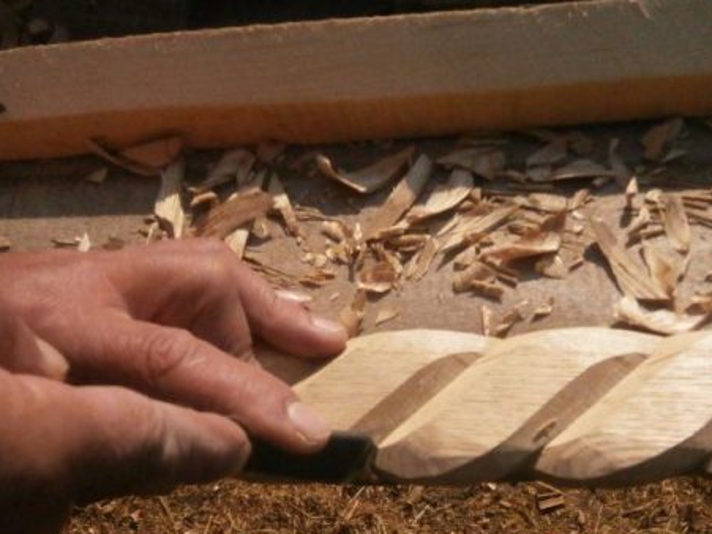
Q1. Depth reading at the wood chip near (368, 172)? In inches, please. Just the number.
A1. 22.4

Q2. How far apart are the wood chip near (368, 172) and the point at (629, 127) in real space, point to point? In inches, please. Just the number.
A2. 3.9

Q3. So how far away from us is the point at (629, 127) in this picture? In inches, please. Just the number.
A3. 21.8

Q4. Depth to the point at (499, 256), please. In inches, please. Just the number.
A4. 20.7

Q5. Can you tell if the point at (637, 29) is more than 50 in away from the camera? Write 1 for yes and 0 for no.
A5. 0

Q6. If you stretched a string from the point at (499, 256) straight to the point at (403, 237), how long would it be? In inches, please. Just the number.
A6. 1.5

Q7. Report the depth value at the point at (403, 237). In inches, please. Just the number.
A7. 21.5

